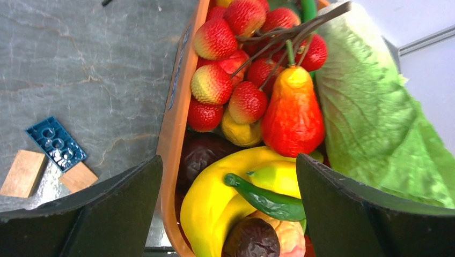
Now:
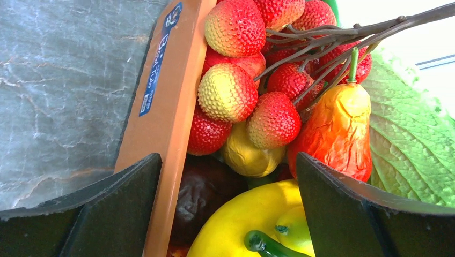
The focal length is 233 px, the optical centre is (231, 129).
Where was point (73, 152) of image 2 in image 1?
[133, 122]
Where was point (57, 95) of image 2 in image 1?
[121, 84]
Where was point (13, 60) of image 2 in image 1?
[95, 64]
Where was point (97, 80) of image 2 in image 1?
[145, 72]
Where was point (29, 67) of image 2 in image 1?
[104, 67]
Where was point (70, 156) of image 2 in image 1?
[132, 125]
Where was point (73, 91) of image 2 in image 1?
[131, 81]
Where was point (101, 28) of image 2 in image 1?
[145, 35]
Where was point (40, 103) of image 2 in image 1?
[111, 90]
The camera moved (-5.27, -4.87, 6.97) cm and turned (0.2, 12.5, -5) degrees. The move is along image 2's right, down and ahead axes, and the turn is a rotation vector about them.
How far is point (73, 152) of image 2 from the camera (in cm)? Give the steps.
Same point in image 1: (133, 122)
Lens distortion: small
Corrected for the turn = (133, 122) rotated by (-0.2, -12.5, 5) degrees = (67, 110)
Parallax in y = 110 - 152 = -42 px
Pixels from centre = 110 - 129 = -19 px
Depth = (focal length * move down - pixels from centre * move ahead) / parallax = (233 * (-4.87) - (-19) * 6.97) / (-42) = (-1134.71 - (-132.43)) / (-42) = -1002.28 / (-42) = 23.9 cm
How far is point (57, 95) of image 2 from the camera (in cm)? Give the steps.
Same point in image 1: (121, 84)
Lens distortion: small
Corrected for the turn = (121, 84) rotated by (-0.2, -12.5, 5) degrees = (56, 65)
Parallax in y = 65 - 95 = -30 px
Pixels from centre = 65 - 129 = -64 px
Depth = (focal length * move down - pixels from centre * move ahead) / parallax = (233 * (-4.87) - (-64) * 6.97) / (-30) = (-1134.71 - (-446.08)) / (-30) = -688.63 / (-30) = 23.0 cm
